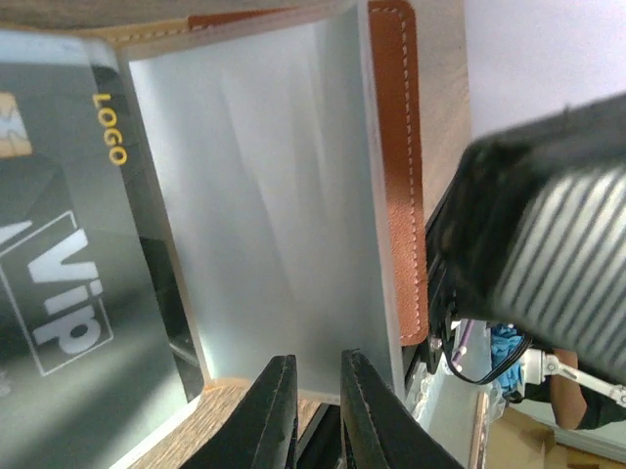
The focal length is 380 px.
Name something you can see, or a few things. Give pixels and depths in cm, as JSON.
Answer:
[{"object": "pale panel", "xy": [274, 195], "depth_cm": 9.6}]

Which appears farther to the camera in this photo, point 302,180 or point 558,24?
point 558,24

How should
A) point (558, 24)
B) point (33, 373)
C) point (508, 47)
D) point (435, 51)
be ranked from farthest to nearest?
point (508, 47), point (558, 24), point (435, 51), point (33, 373)

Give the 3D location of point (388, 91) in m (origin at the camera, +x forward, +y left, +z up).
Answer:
(0.102, -0.019, 0.039)

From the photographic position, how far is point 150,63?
91mm

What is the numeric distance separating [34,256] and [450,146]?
44.1 cm

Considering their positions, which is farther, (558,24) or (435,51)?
(558,24)

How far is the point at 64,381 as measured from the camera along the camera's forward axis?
0.261 feet

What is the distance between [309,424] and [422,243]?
12.3 centimetres

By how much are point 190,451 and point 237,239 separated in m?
0.077

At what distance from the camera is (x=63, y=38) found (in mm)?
77

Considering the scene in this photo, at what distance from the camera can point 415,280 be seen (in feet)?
0.378

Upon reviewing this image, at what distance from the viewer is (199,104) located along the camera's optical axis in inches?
3.60

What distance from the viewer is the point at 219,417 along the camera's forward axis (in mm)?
136

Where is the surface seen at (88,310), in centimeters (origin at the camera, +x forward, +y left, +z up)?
(8.3, 5.0, -1.6)

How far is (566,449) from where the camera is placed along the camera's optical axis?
3069 millimetres

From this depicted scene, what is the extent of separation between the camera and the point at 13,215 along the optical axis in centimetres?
7.1

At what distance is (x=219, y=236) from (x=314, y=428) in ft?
0.443
